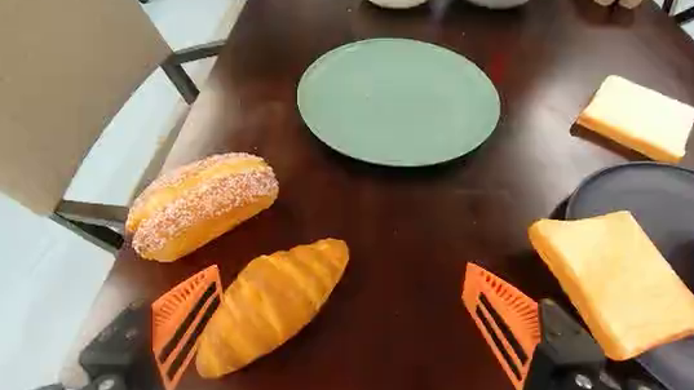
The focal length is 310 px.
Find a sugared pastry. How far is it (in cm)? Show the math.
Position in the image: (203, 208)
Endpoints: (179, 168), (219, 236)
Span in pixels = √((219 − 179)² + (236 − 168)²) = 79 px
True span ≈ 6.9 cm
Depth = focal length × true span ÷ span in pixels = 310 × 6.9 ÷ 79 = 27.1 cm
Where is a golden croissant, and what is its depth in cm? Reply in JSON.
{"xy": [273, 305], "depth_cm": 22.0}
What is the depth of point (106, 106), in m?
0.570
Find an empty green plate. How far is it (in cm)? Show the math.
Position in the image: (399, 103)
Endpoints: (297, 102), (499, 102)
Span in pixels = 499 − 297 = 202 px
True span ≈ 25.0 cm
Depth = focal length × true span ÷ span in pixels = 310 × 25.0 ÷ 202 = 38.4 cm
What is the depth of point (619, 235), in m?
0.263
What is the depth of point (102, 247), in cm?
61.9
